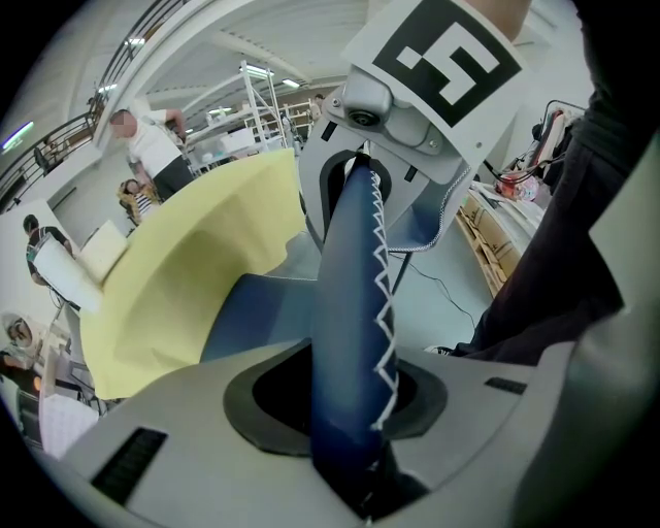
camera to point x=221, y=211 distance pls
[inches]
13.7 inches
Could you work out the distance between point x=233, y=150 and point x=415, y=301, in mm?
2416 millimeters
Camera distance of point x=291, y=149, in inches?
29.5 inches
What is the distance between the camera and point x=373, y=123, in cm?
8.3 centimeters
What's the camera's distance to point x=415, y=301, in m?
0.879 meters
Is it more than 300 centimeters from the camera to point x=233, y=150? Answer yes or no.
no
